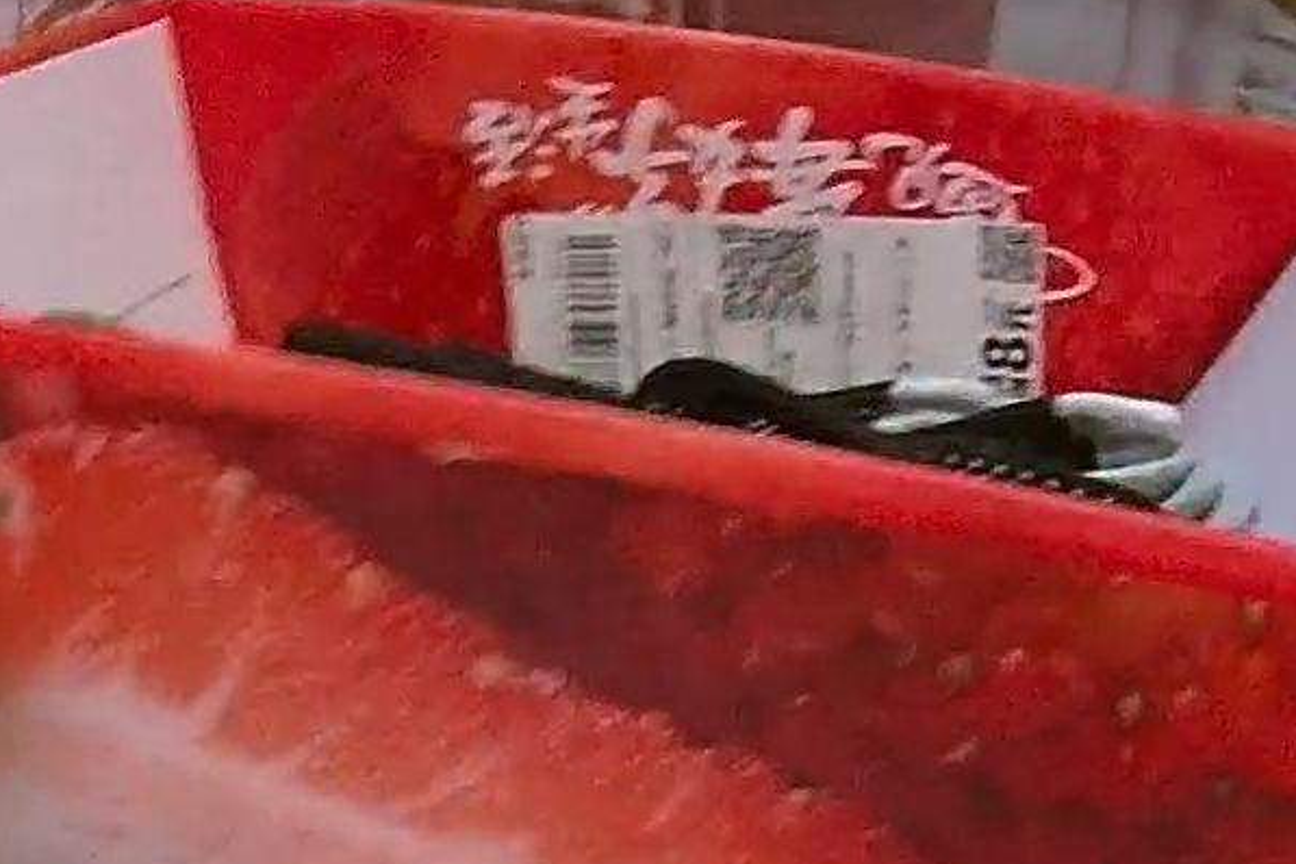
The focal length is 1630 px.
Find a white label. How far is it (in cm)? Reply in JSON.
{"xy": [606, 296], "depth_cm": 39.0}
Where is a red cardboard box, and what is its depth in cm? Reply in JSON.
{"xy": [678, 834], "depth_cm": 18.3}
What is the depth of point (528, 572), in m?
0.17
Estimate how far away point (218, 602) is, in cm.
18.7
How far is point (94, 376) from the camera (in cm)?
17.7
